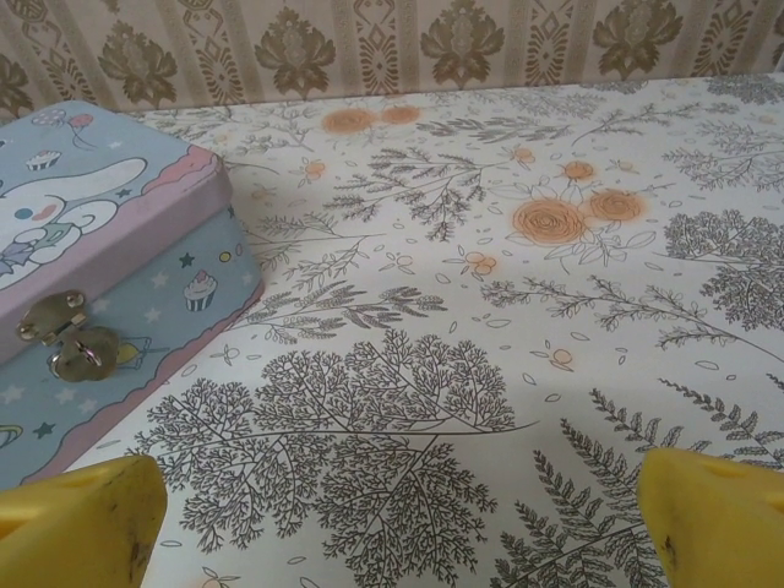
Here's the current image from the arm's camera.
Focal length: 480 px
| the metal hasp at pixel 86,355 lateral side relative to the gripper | Left. |
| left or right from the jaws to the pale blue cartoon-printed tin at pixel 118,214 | Left. |
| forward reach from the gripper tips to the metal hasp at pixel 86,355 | 78 mm. |
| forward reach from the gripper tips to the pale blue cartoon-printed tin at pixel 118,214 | 102 mm. |
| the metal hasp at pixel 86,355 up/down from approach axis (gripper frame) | Down: 21 mm. |
